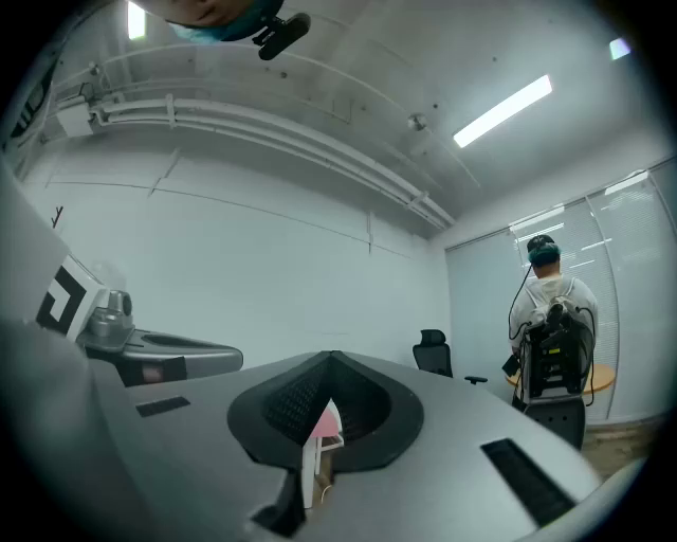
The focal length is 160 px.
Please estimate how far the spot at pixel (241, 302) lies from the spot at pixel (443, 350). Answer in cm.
207.9 centimetres.
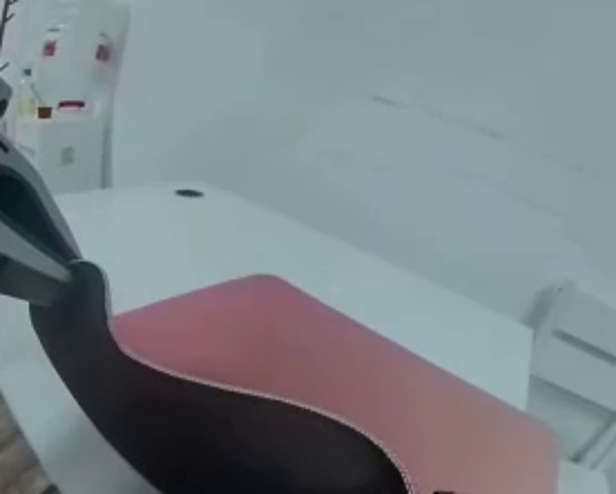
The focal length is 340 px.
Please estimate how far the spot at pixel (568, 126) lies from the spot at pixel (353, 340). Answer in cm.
63.2 centimetres.
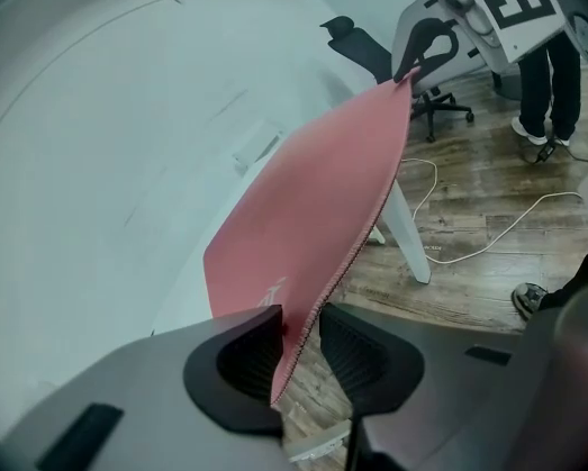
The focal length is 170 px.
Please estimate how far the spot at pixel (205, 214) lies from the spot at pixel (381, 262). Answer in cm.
93.7 centimetres.
